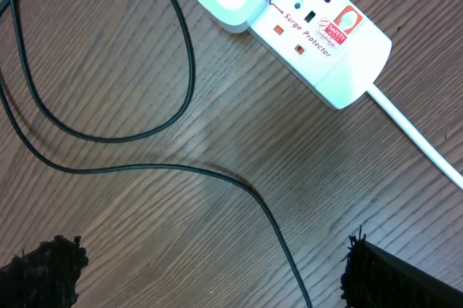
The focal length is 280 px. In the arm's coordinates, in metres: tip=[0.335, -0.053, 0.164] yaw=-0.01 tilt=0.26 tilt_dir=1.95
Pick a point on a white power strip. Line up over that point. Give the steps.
White power strip: at (318, 33)
Going straight down, the gripper lands at: (236, 155)
Gap right in the picture ~ 0.063 m
Gap up in the picture ~ 0.103 m
Picture right, in the arm's axes = (cos(yaw), sin(yaw)) = (cos(-0.01), sin(-0.01)) = (1.000, -0.010)
Picture up, in the arm's axes = (-sin(yaw), cos(yaw)) = (0.010, 1.000)
Move = gap right * picture right + gap up * picture up = 0.063 * (1.000, -0.010) + 0.103 * (0.010, 1.000) = (0.064, 0.102) m
Goal = tip + move = (0.335, -0.053) + (0.064, 0.102) = (0.399, 0.049) m
Length of the move = sqrt(0.064**2 + 0.102**2) = 0.120 m
Lined up already (within 0.02 m)? 0.120 >= 0.02, so no
